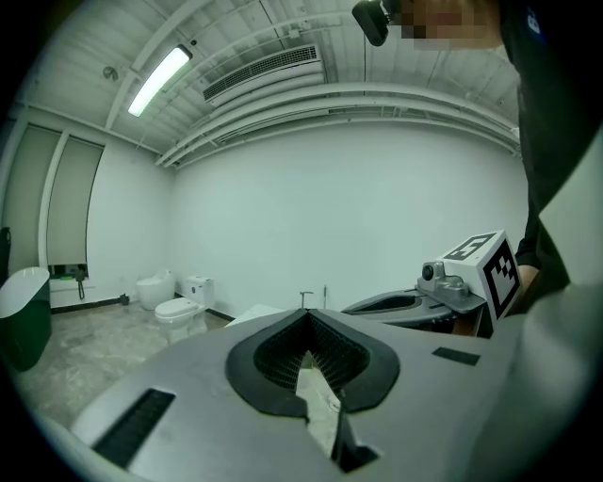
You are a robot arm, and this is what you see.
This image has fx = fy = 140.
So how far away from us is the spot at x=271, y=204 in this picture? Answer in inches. Roughly 59.5 in
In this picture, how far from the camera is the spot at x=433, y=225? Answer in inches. Roughly 42.8 in
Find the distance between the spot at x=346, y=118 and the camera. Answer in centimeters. Roughly 126.5 cm
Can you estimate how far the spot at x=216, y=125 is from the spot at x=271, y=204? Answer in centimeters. Roughly 121.8 cm
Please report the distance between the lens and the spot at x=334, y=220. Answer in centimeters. Roughly 133.7 cm
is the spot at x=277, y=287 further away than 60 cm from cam Yep
